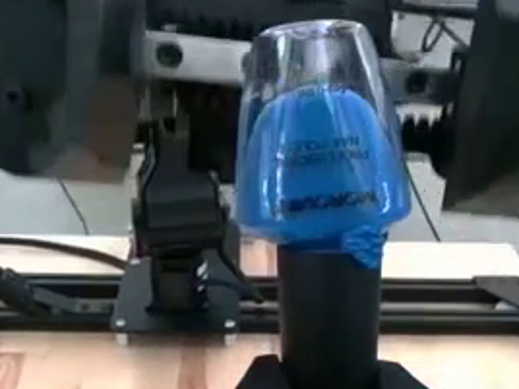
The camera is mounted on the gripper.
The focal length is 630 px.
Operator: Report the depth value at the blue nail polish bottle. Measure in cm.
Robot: Approximately 8.1cm
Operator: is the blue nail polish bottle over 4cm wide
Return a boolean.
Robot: False
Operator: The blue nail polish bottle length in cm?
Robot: Approximately 3.2cm
